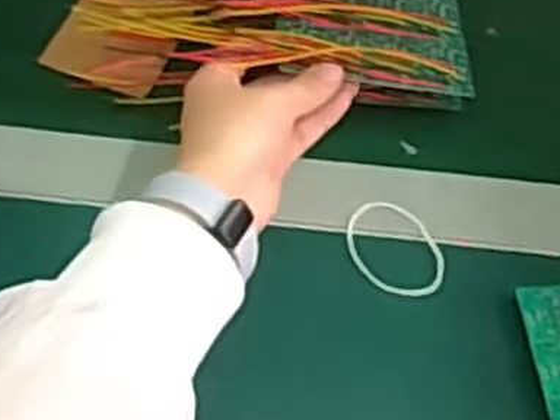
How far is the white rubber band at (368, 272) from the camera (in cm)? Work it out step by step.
Edges: (346, 251), (443, 252)
True span ~ 4.7 cm
Span in the image = sqrt((443 - 346)**2 + (252 - 251)**2) = 97 px
Focal length ~ 990 px
Depth = focal length * true span / span in the image = 990 * 4.7 / 97 = 48.0 cm
